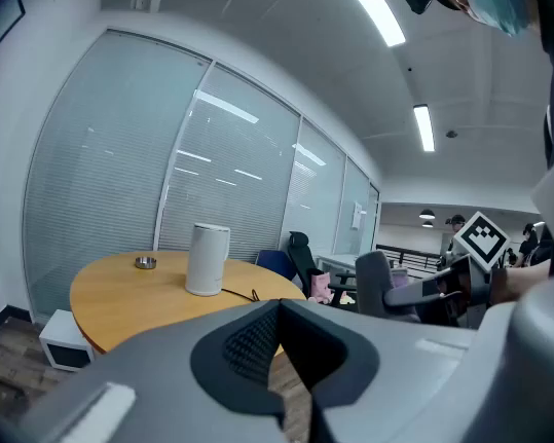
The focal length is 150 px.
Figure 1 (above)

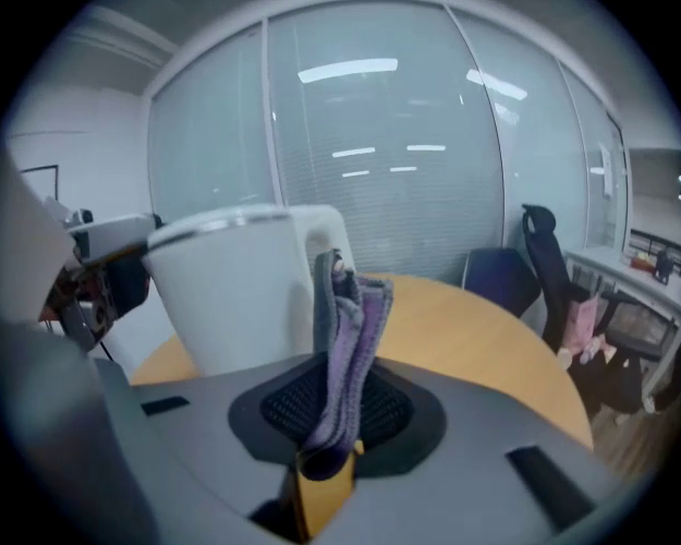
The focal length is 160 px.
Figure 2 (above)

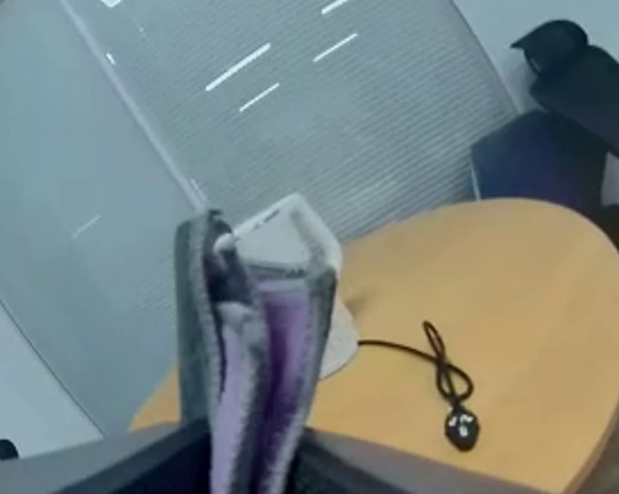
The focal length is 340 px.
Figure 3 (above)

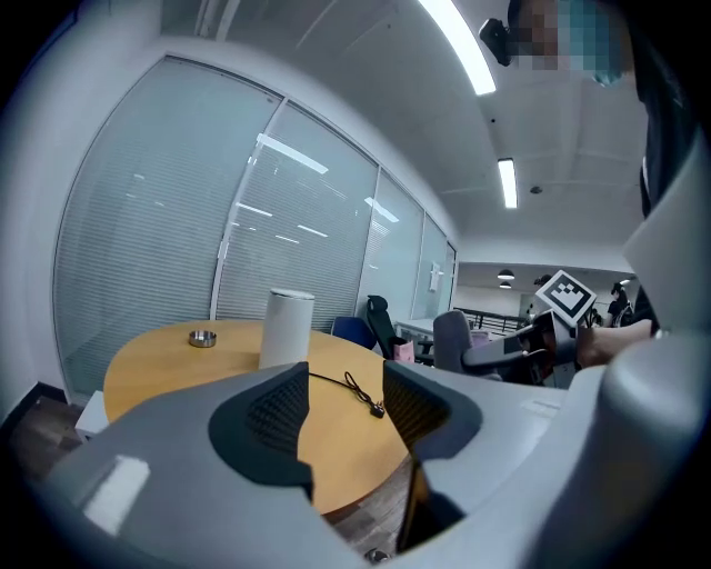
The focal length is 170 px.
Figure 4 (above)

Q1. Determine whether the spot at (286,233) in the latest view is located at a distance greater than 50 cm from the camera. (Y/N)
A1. Y

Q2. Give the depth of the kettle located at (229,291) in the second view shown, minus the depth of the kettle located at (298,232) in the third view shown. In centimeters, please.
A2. -43.7 cm

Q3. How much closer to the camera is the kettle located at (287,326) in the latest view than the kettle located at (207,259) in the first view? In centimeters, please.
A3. 10.1 cm

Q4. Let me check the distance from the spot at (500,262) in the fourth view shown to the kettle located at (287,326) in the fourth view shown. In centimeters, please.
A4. Roughly 477.7 cm

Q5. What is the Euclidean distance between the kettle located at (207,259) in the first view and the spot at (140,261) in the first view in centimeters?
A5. Roughly 40.5 cm

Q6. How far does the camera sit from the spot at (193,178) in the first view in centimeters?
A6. Roughly 104.1 cm

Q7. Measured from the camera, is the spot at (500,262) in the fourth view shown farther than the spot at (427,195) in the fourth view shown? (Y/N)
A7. Y

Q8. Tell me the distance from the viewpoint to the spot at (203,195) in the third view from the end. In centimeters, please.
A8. Roughly 71.1 cm

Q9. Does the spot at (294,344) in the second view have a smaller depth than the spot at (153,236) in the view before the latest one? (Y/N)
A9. Y

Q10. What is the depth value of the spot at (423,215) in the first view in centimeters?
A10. Roughly 384.5 cm

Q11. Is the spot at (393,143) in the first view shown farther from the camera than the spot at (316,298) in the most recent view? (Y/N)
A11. Y

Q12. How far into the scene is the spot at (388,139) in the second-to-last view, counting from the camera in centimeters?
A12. Roughly 108.2 cm

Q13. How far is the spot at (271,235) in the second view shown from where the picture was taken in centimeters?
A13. Roughly 11.1 cm

